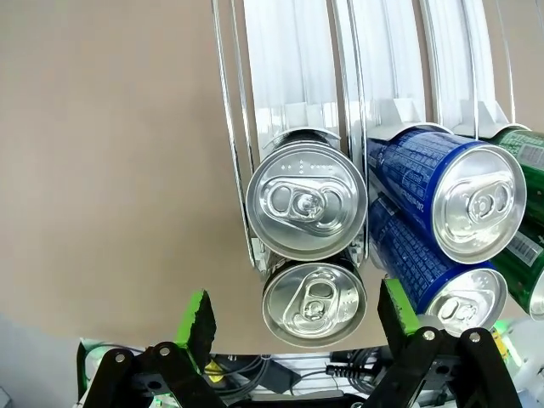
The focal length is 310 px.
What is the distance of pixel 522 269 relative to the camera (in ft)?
0.427

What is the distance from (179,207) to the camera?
26.6 centimetres

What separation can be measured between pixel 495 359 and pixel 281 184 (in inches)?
4.13

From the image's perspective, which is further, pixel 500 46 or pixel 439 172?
pixel 500 46

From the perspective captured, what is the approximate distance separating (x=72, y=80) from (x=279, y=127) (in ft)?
0.674

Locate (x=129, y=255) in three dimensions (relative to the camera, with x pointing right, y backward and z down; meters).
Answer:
(-0.143, -0.287, 0.049)

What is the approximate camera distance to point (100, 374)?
0.081 m

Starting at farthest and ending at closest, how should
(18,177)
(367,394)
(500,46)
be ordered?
(367,394), (18,177), (500,46)

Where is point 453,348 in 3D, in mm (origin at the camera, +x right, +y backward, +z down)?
(65, -88, 50)

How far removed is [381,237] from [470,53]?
0.180 metres

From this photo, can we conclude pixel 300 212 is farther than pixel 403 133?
No

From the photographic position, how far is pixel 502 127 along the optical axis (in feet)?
0.520

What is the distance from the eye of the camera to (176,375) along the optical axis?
0.085m

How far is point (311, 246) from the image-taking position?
131 mm

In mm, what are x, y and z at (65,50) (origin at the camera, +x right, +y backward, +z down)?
(-200, -224, -153)

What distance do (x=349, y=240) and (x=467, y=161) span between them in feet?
0.196

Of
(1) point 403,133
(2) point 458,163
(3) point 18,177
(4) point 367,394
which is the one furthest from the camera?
(4) point 367,394

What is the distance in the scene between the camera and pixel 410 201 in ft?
0.432

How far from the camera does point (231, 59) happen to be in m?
0.222

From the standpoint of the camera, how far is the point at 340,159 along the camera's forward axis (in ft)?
0.395

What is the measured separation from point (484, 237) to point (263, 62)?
0.626ft

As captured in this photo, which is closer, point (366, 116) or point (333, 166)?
point (333, 166)

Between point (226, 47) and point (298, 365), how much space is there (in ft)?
1.651
